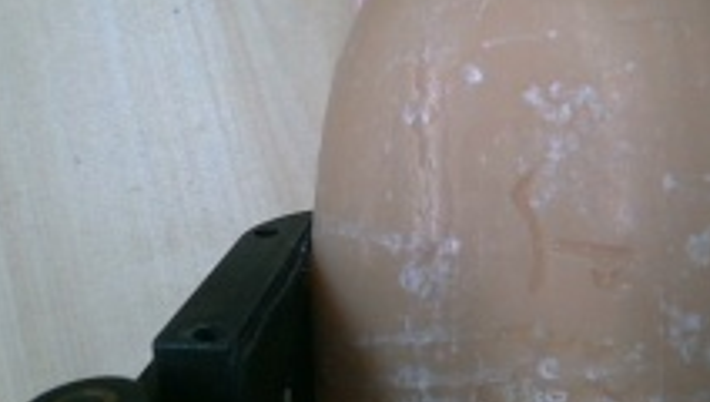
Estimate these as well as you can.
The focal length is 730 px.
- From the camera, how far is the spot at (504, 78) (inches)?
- 2.7 in.
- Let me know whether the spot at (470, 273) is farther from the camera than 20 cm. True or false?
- False.
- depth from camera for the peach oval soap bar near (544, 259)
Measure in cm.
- 6.5 cm.
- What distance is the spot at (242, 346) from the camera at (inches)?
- 2.6 in.
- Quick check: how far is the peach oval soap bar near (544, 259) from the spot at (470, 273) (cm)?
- 0.7 cm.
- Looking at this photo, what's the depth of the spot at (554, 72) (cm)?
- 6.6 cm.
